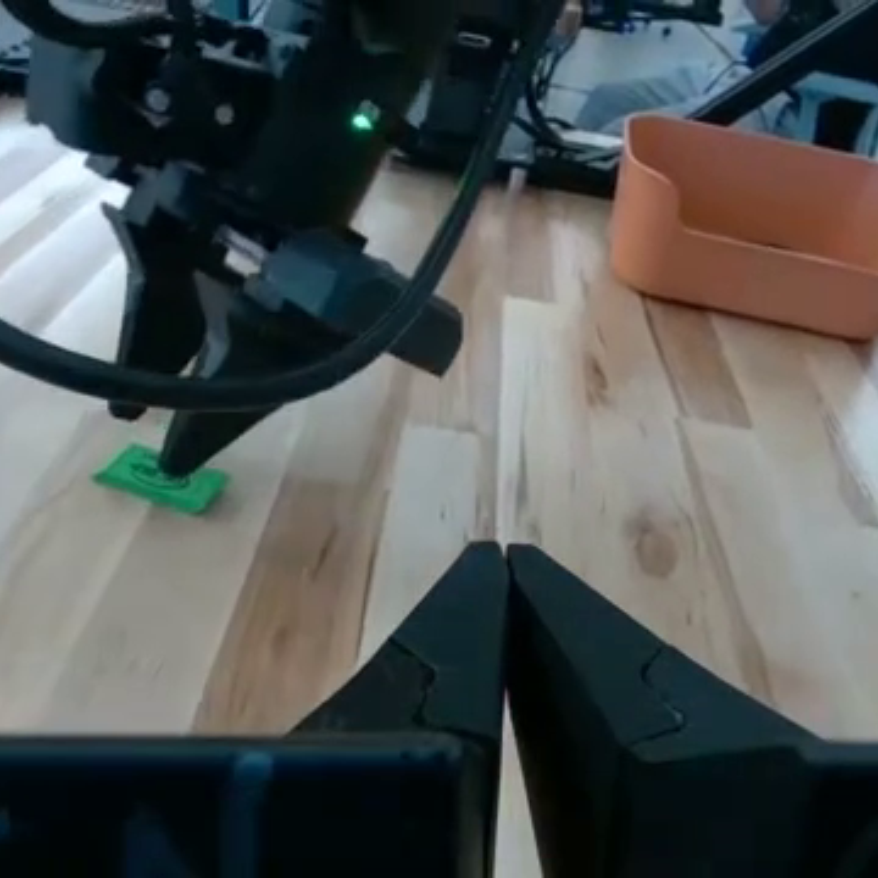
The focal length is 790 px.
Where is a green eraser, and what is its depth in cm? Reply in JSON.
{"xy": [132, 474], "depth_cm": 30.2}
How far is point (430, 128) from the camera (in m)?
0.620
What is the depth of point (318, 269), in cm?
23.4
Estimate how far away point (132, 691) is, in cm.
23.3
